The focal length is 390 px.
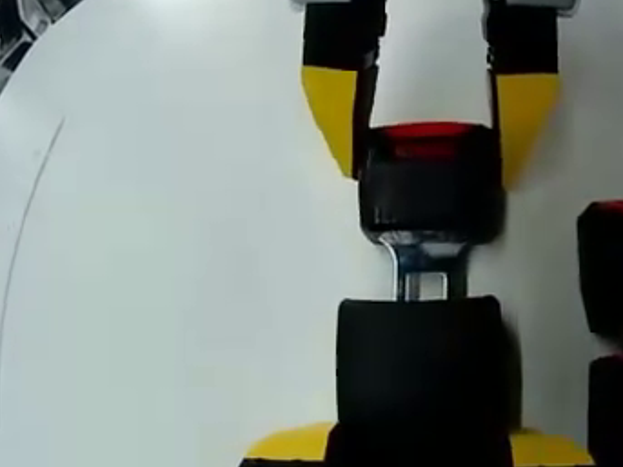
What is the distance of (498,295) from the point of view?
12.6 centimetres

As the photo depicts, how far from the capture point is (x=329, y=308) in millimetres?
148

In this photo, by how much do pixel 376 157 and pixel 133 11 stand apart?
39.3 centimetres

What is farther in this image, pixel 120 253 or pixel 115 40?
pixel 115 40

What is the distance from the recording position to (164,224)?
198 mm

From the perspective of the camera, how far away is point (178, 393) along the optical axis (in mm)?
160

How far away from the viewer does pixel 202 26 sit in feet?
0.887

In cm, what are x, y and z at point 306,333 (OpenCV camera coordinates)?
(-0.3, 3.9, 14.8)

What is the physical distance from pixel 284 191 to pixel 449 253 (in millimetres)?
80

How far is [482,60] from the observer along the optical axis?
167 mm

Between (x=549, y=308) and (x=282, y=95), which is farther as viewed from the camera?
(x=282, y=95)

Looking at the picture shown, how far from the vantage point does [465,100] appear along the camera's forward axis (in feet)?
0.528

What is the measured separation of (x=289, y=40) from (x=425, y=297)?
0.580 ft

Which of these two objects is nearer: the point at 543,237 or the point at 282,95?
the point at 543,237

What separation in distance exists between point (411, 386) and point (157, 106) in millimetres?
238

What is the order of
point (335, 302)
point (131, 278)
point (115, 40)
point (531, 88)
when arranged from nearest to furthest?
1. point (531, 88)
2. point (335, 302)
3. point (131, 278)
4. point (115, 40)

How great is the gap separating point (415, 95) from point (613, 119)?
0.097m

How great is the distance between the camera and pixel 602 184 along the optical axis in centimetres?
12.4

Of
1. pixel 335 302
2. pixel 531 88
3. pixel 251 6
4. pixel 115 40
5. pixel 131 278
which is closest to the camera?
pixel 531 88

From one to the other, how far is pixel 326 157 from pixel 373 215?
5.0 centimetres

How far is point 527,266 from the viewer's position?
12.5 cm

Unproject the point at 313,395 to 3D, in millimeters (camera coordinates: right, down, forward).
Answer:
(-2, 61, 138)

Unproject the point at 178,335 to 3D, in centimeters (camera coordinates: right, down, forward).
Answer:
(-6.4, 4.6, 17.0)
